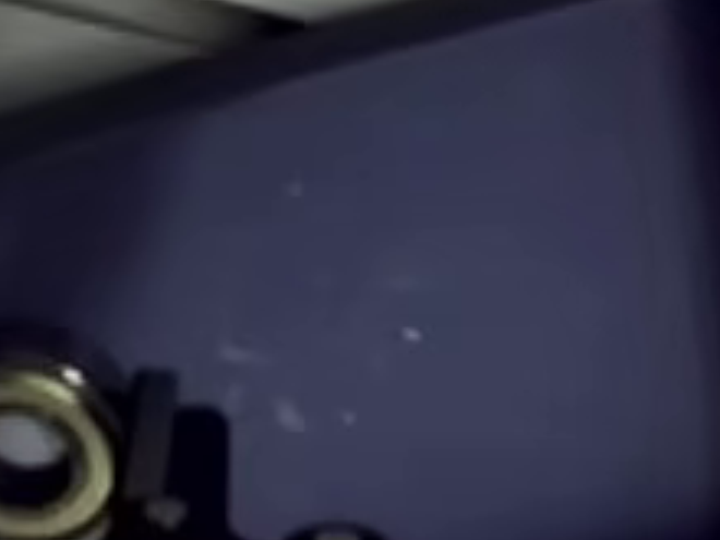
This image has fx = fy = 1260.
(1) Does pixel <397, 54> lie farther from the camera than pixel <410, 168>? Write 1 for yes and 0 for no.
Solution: 0
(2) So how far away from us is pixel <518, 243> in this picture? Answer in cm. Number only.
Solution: 22.0
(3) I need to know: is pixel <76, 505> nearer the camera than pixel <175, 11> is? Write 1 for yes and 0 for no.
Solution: 1
